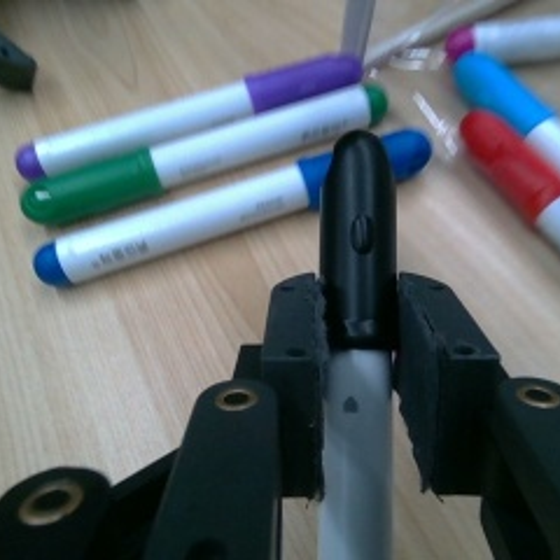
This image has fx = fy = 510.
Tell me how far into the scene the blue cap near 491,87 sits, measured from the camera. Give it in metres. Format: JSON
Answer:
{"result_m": 0.182}
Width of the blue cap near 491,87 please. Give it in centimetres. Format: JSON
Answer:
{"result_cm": 1.5}
